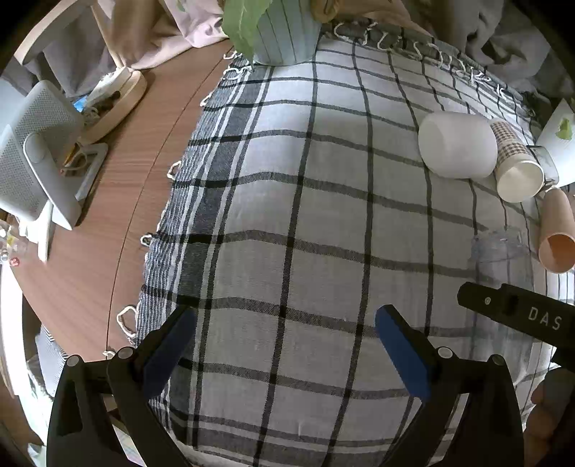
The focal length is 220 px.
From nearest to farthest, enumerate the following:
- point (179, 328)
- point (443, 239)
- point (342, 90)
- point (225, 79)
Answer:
point (179, 328) < point (443, 239) < point (342, 90) < point (225, 79)

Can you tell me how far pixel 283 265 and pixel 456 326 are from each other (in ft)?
0.540

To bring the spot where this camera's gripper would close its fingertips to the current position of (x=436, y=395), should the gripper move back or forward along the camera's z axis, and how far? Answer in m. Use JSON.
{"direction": "back", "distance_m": 0.087}

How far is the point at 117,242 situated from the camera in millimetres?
194

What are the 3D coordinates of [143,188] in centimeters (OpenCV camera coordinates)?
(-16.0, -6.2, 20.7)

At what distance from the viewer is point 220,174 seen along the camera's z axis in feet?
0.633

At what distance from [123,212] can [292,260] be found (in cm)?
20.0

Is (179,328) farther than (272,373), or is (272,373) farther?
(272,373)

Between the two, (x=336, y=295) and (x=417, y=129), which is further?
(x=417, y=129)

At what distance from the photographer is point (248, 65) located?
24.4 cm

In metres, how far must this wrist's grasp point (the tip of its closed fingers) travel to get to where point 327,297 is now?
0.043

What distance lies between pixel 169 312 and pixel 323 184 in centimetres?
17.2

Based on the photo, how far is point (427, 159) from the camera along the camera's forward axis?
0.551 feet

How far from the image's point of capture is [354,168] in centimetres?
18.3

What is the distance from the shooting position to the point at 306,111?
20.6cm

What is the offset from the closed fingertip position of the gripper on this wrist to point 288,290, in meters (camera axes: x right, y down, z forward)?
(0.003, 0.000, 0.032)

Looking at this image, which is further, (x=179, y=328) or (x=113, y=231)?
(x=113, y=231)

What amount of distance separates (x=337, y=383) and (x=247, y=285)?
10.5 centimetres

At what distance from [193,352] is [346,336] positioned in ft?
0.403

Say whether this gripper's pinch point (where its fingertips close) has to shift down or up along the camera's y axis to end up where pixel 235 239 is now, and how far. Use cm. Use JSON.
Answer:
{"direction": "up", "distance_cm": 3.8}

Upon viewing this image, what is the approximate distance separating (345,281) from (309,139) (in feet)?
0.439

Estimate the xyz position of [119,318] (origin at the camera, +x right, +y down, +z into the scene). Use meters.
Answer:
(-0.171, 0.077, 0.171)

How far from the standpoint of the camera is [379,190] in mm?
176

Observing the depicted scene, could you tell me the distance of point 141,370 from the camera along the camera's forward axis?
5.5 centimetres

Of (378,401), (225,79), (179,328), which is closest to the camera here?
(179,328)

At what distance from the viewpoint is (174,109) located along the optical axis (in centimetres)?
24.0

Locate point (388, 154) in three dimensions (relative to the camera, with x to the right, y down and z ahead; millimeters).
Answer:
(101, -87, 185)
